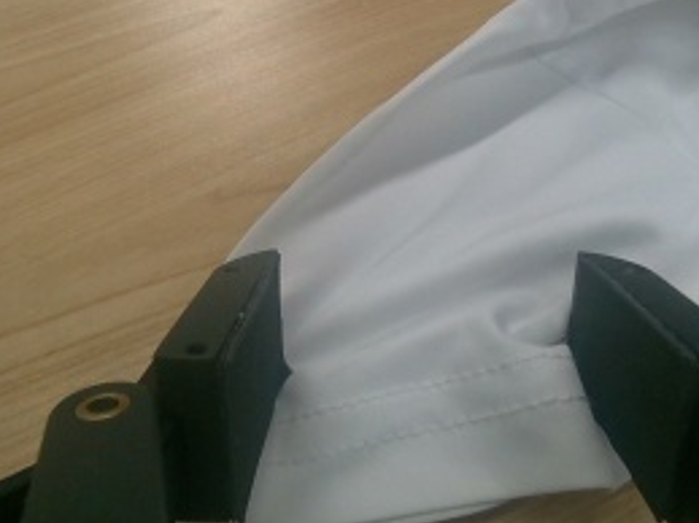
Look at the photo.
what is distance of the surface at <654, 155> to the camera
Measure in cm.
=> 12 centimetres
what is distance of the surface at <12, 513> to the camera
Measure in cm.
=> 6 centimetres
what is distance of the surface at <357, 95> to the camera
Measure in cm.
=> 14 centimetres
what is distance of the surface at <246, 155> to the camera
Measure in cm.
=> 13 centimetres
